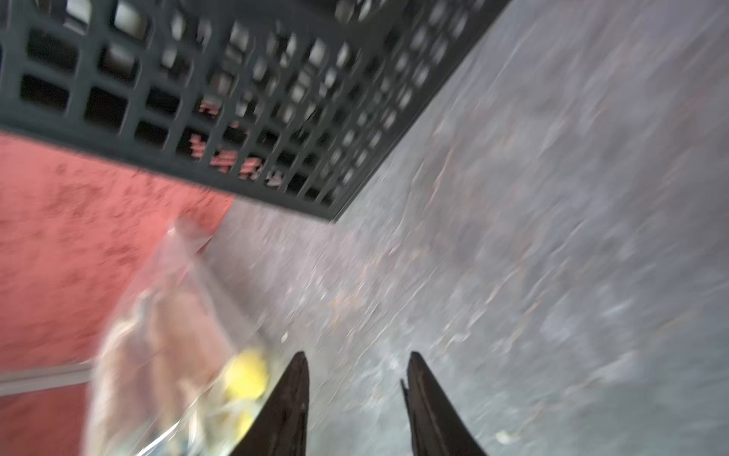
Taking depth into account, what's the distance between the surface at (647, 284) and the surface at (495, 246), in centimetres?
7.2 cm or so.
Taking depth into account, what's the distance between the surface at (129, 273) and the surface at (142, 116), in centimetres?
56.0 cm or so.
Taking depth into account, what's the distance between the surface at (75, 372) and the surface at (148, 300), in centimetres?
54.7 cm or so.
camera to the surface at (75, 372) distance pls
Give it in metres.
Estimated at 0.665 m.
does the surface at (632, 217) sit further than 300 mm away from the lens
No.
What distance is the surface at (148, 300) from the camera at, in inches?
Approximately 15.8 in.
